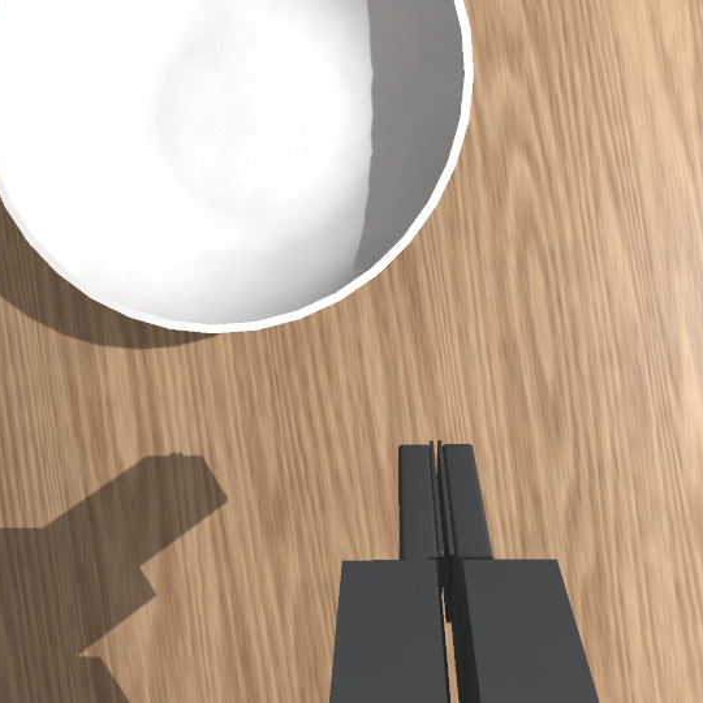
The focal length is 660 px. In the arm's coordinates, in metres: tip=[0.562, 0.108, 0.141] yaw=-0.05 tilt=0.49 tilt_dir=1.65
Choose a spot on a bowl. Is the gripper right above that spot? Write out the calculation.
Bowl: pixel (221, 145)
Where the gripper would land: (437, 431)
Offset right in the picture ~ -0.084 m
Offset up in the picture ~ 0.115 m
Picture right, in the arm's axes = (cos(yaw), sin(yaw)) = (cos(-0.05), sin(-0.05)) = (0.999, -0.050)
Picture up, in the arm's axes = (-sin(yaw), cos(yaw)) = (0.050, 0.999)
Move = offset right * picture right + offset up * picture up = -0.084 * (0.999, -0.050) + 0.115 * (0.050, 0.999) = (-0.078, 0.119) m
New position = tip + move = (0.562, 0.108) + (-0.078, 0.119) = (0.484, 0.227) m
Distance to move = sqrt((-0.078)**2 + 0.119**2) = 0.142 m
Lined up (within 0.02 m)? 0.142 >= 0.02, so no
